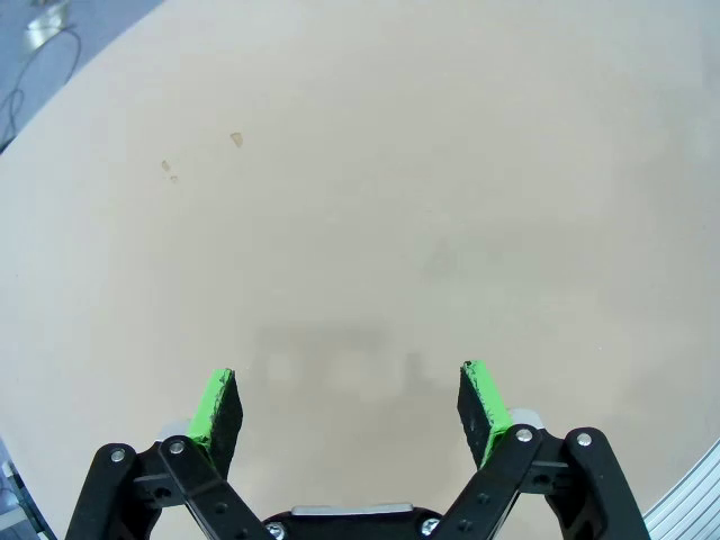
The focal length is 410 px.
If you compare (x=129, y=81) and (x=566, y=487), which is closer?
(x=566, y=487)

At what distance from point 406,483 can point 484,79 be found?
0.941ft

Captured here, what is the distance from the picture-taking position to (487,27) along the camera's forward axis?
0.264 metres

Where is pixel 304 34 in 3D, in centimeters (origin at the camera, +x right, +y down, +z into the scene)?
(-5.1, -20.4, 27.7)

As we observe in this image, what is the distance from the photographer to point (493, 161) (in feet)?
0.842

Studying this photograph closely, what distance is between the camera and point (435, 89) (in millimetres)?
264

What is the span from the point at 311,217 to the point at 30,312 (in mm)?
273

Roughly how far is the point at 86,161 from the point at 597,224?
1.354 ft

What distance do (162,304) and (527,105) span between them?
29.9cm

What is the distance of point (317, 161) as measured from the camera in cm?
26.7

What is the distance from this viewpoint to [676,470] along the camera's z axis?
22.5cm

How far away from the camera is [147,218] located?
274 millimetres

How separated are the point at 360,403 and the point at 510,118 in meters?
0.220

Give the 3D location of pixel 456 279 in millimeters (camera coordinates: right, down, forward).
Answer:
(56, -7, 253)

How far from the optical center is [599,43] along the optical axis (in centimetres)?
25.5

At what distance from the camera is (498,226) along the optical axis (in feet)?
0.831

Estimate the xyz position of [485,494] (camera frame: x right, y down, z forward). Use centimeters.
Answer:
(2.6, 4.5, 7.9)

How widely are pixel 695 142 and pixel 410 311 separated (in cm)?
28.1

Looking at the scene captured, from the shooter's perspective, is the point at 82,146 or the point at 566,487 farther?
the point at 82,146

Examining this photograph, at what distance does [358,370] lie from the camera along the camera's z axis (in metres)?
0.253
